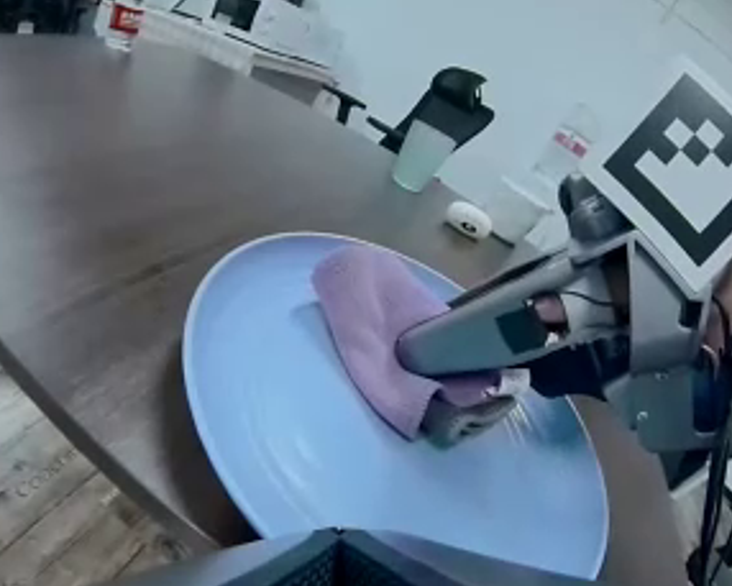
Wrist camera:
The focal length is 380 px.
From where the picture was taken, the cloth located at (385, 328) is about 213 mm away.
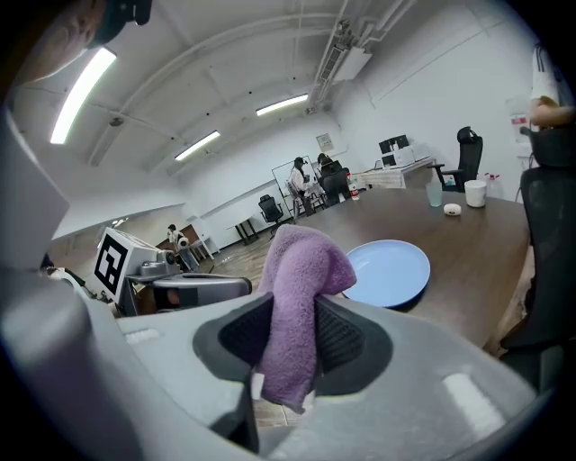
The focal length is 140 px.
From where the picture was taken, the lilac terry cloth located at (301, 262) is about 103 mm away.
